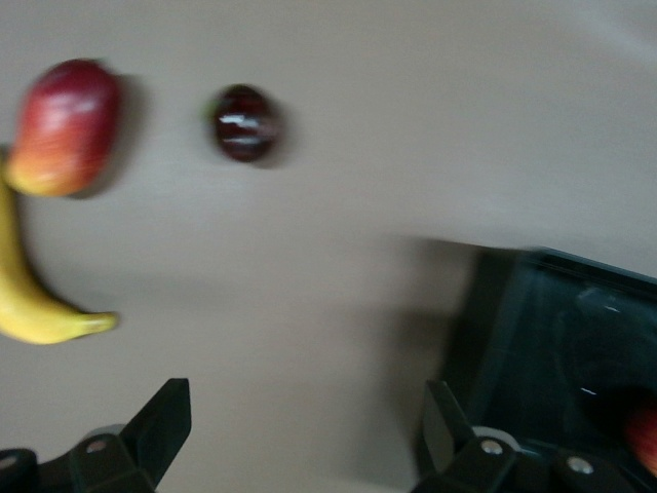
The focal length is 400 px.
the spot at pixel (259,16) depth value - 34.2 cm
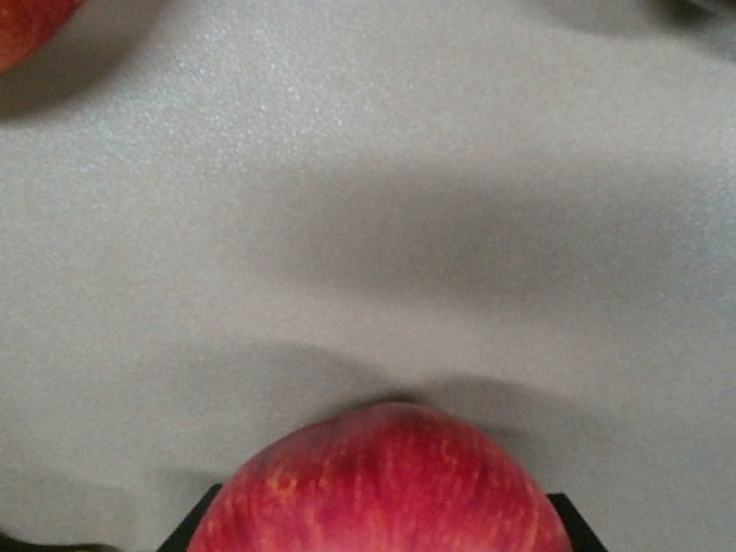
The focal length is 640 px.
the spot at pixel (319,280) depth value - 15.3 cm
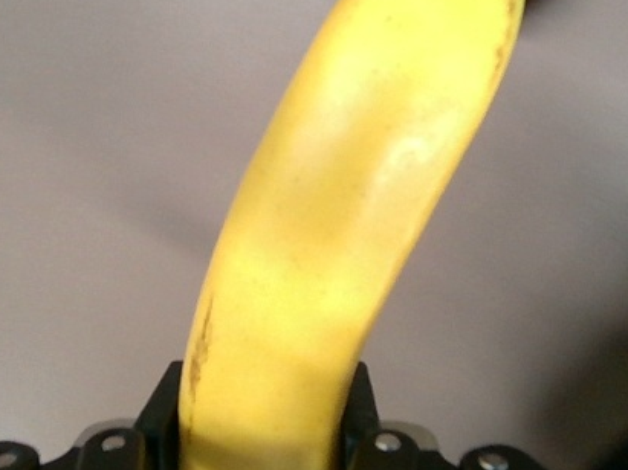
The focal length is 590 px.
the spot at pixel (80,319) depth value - 40.7 cm
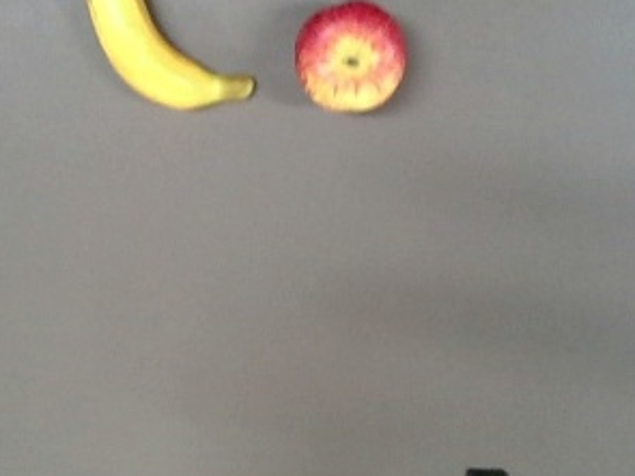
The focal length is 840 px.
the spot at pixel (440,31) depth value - 59.3 cm
